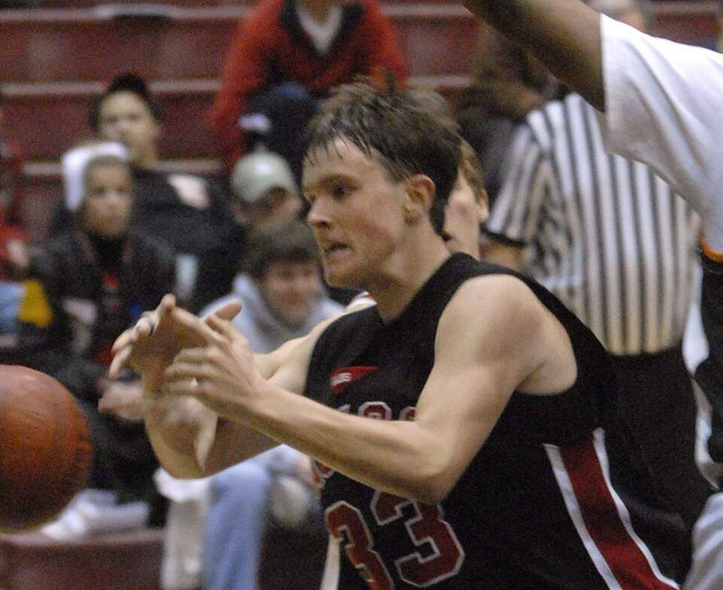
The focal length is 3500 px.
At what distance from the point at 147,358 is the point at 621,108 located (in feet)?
3.51

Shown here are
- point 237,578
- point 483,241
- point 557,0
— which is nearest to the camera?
point 557,0

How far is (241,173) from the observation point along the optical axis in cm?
1266

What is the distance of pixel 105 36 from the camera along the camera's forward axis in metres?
15.7

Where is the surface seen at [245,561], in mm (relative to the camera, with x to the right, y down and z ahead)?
(-361, 833, 10955)

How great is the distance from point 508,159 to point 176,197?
2535 millimetres

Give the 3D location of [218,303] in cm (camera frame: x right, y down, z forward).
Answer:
(-49, 3, 1210)

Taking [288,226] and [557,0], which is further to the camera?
[288,226]

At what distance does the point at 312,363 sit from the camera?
601cm

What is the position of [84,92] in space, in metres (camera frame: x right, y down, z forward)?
(-1.18, -0.86, 14.87)

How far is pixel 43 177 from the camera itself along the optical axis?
46.4 feet

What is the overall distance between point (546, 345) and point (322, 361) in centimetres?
60

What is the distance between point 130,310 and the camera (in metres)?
11.9

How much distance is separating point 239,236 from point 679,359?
2.64m

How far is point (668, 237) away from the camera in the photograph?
10237 millimetres

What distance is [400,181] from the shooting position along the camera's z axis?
563 cm

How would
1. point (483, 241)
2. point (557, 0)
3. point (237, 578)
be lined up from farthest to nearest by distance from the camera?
point (483, 241), point (237, 578), point (557, 0)

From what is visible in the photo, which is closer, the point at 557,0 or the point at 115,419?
the point at 557,0

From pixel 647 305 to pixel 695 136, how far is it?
5182mm

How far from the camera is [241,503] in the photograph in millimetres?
11070

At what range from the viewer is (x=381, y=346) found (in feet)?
18.8

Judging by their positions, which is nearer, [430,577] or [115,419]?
[430,577]

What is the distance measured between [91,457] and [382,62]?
6897 mm
